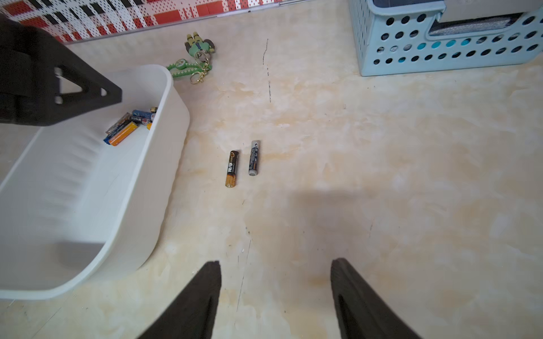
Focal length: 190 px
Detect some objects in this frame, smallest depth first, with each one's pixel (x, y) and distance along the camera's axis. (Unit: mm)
light blue plastic basket: [397, 39], 214 mm
battery: [230, 181], 224 mm
battery: [252, 171], 225 mm
white plastic bin: [76, 208], 250 mm
battery: [130, 128], 291 mm
battery: [135, 113], 300 mm
green keychain: [201, 50], 340 mm

